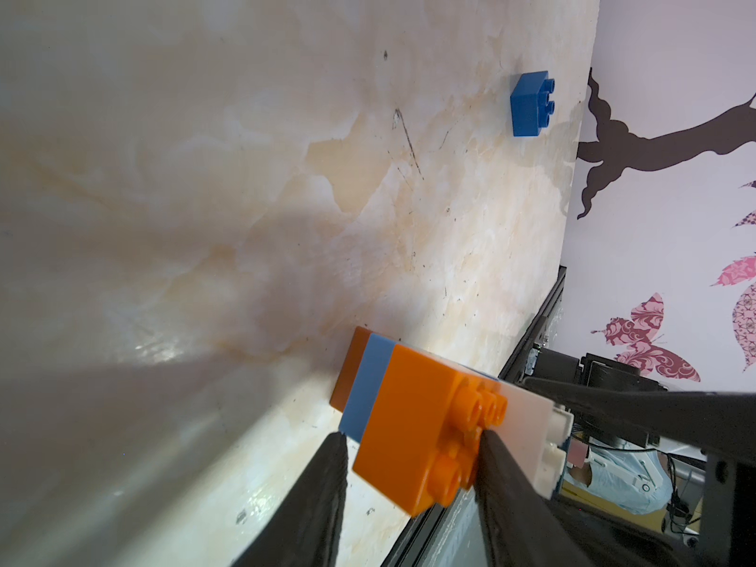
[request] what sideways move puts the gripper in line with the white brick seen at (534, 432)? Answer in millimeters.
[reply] It's 41 mm to the right.
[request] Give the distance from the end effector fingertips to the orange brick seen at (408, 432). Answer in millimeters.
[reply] I'd put it at 27 mm.
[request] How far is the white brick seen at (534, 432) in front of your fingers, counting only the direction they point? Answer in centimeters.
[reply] 0.7 cm in the pointing direction.
